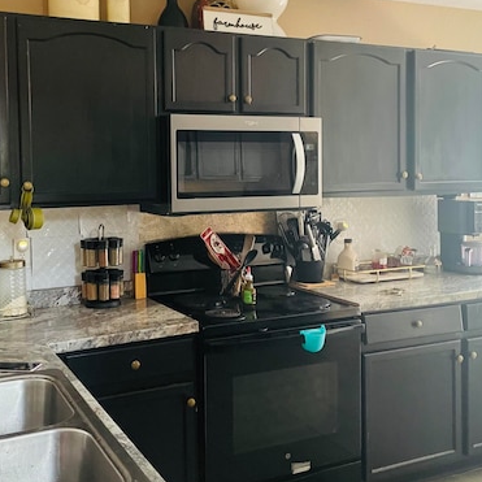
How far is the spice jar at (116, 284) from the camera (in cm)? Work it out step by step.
Edge pixels: (115, 267), (117, 300)
Actual span ~ 14.5 cm
Span in the image = sqrt((117 - 115)**2 + (300 - 267)**2) = 33 px
Focal length ~ 610 px
Distance from the camera = focal length * actual span / span in the image = 610 * 14.5 / 33 = 268.0 cm
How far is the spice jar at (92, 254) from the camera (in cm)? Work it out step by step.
Edge pixels: (92, 237), (92, 268)
Actual span ~ 13.7 cm
Span in the image = 268 - 237 = 31 px
Distance from the camera = focal length * actual span / span in the image = 610 * 13.7 / 31 = 269.6 cm
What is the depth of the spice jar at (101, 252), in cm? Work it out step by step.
Edge pixels: (102, 237), (103, 267)
Actual span ~ 13.3 cm
Span in the image = sqrt((103 - 102)**2 + (267 - 237)**2) = 30 px
Distance from the camera = focal length * actual span / span in the image = 610 * 13.3 / 30 = 270.4 cm
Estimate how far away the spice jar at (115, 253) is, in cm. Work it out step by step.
Edge pixels: (115, 236), (115, 266)
Actual span ~ 13.5 cm
Span in the image = 266 - 236 = 30 px
Distance from the camera = focal length * actual span / span in the image = 610 * 13.5 / 30 = 274.5 cm
